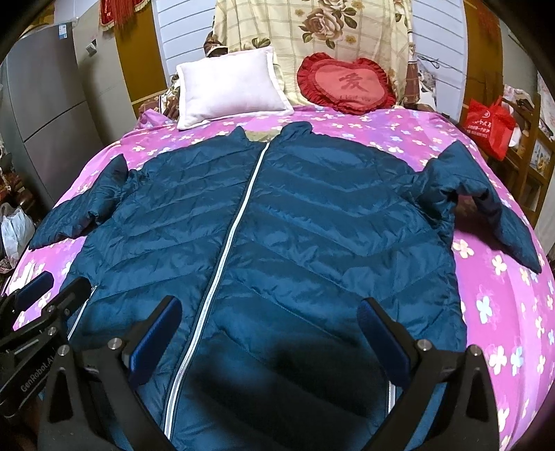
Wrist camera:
Operator: Please identify which of the spot at pixel column 375, row 321 and the spot at pixel column 437, row 171 is nearest the camera. Answer in JSON.
Robot: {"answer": "spot at pixel column 375, row 321"}
Operator: Tell me how far into the scene the spot at pixel column 440, row 169 sits, measured from the camera. [cm] Answer in JSON.
Robot: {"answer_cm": 19.2}
Operator: how far the spot at pixel column 440, row 169 from the spot at pixel column 375, row 321
[cm] Answer in JSON.
Robot: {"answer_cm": 23.3}
Operator: is the spot at pixel column 225, row 297 more distant from the lens than the spot at pixel column 285, row 144
Answer in JSON.
Robot: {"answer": false}
Operator: Could you estimate how far the spot at pixel column 419, row 284 is from the camera? [cm] Answer in JSON.
Robot: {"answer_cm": 17.1}
Operator: what is distance of the spot at pixel column 121, row 277 to the camera
[cm] Answer in JSON.
Robot: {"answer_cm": 21.3}
Operator: Tell me the distance between the spot at pixel column 225, row 297 and the spot at pixel column 419, row 284. [cm] Answer in JSON.
Robot: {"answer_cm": 19.3}
